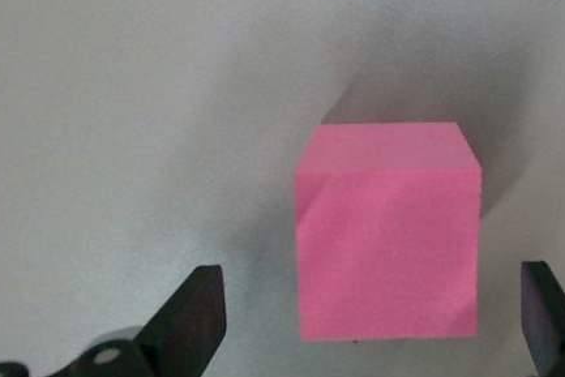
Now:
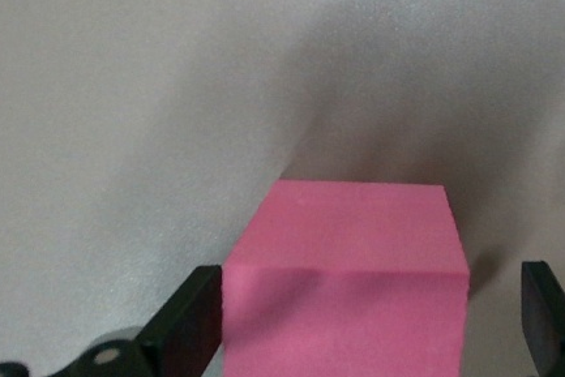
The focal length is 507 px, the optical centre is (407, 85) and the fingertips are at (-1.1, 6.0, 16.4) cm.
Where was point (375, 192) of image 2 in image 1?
[401, 128]
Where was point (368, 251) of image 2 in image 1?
[400, 161]
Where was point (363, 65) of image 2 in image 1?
[385, 25]
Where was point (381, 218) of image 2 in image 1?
[408, 144]
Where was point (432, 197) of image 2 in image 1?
[448, 130]
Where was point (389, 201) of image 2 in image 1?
[413, 134]
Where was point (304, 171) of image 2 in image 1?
[341, 117]
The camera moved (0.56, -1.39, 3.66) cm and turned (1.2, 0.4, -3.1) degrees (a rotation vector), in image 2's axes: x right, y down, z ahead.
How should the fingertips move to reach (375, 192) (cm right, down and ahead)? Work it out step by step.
In image 1: (401, 128)
Lens distortion: small
With the camera's turn undone = (401, 128) rotated by (-1.2, -0.4, 3.1) degrees = (395, 138)
Disparity in y = 138 - 192 = -54 px
Pixels from centre = 138 - 85 = 53 px
Depth = (focal length · move down - pixels from centre · move ahead) / disparity = (507 · (-1.39) - 53 · 3.66) / (-54) = (-704.73 - 193.98) / (-54) = -898.71 / (-54) = 16.6 cm
Right of the camera = (x - centre x) · depth / focal length = (375 - 407) · 16.6 / 507 = -1.0 cm
Down from the camera = (y - centre y) · depth / focal length = (192 - 85) · 16.6 / 507 = 3.5 cm
Offset = (right, down, depth) - fingertips = (-1.0, 3.5, 16.6) - (-1.1, 6.0, 16.4) = (0.1, -2.5, 0.2) cm
Would closing now pinch that exact spot? no
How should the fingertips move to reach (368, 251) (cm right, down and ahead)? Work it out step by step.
In image 1: (400, 161)
Lens distortion: small
With the camera's turn undone = (400, 161) rotated by (-1.2, -0.4, 3.1) degrees = (392, 171)
Disparity in y = 171 - 251 = -80 px
Pixels from centre = 171 - 85 = 86 px
Depth = (focal length · move down - pixels from centre · move ahead) / disparity = (507 · (-1.39) - 86 · 3.66) / (-80) = (-704.73 - 314.76) / (-80) = -1019.49 / (-80) = 12.7 cm
Right of the camera = (x - centre x) · depth / focal length = (368 - 407) · 12.7 / 507 = -1.0 cm
Down from the camera = (y - centre y) · depth / focal length = (251 - 85) · 12.7 / 507 = 4.2 cm
Offset = (right, down, depth) - fingertips = (-1.0, 4.2, 12.7) - (-1.1, 6.0, 16.4) = (0.1, -1.8, -3.7) cm
Would closing now pinch that exact spot? no
